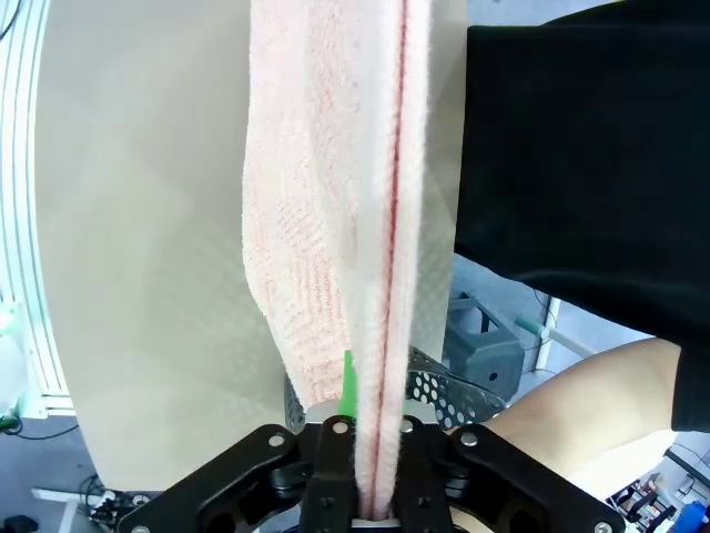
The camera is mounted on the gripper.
measured distance pixel [63, 129] to pixel [574, 258] (mm): 646
pixel [23, 391] to pixel [111, 260] straight line (mm): 417
nearer item, pixel [505, 365] vs pixel [23, 391]: pixel [23, 391]
pixel [537, 22] depth estimate (mm): 1470
est. distance pixel [150, 129] to pixel [537, 22] (mm): 1794
